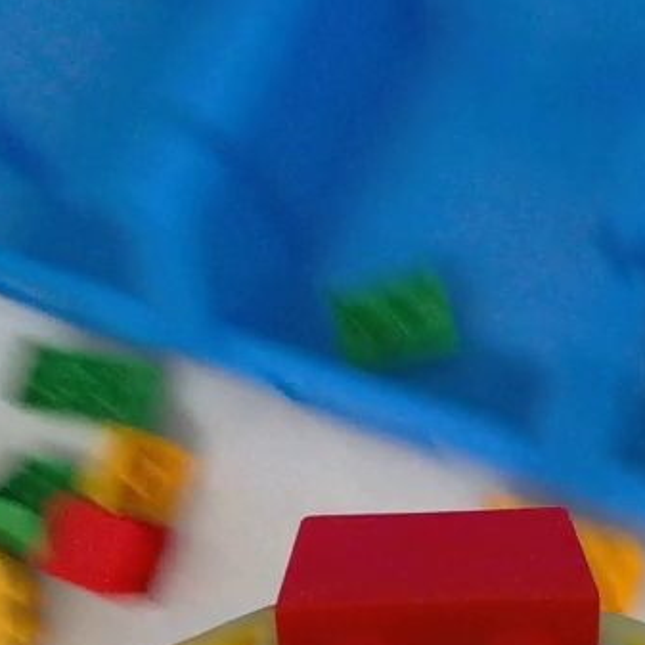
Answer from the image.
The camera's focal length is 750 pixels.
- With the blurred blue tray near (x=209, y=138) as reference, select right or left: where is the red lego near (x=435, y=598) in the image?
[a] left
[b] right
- [b]
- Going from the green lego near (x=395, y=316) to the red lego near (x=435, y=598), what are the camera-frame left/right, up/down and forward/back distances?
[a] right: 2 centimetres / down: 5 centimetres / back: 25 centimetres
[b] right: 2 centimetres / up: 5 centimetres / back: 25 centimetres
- [a]
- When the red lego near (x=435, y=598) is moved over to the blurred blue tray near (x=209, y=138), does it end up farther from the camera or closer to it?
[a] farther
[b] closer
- [a]
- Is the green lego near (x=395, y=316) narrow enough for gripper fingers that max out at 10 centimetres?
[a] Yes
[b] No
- [a]
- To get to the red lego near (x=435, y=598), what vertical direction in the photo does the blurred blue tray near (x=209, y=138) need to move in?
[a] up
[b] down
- [b]
